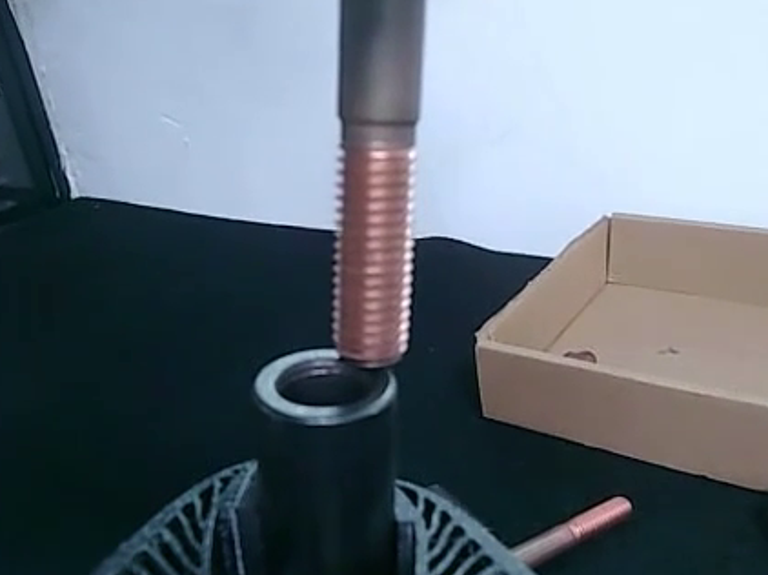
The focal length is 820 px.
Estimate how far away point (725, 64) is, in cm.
41.2
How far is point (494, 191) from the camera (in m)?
0.511
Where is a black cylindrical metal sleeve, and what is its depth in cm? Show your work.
Location: (324, 488)
Endpoints: (255, 491), (394, 491)
Size in pixels = 394 − 255 = 139 px
True size ≈ 2.0 cm
Depth = focal length × true size ÷ size in pixels = 820 × 2.0 ÷ 139 = 11.8 cm
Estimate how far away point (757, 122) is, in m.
0.416
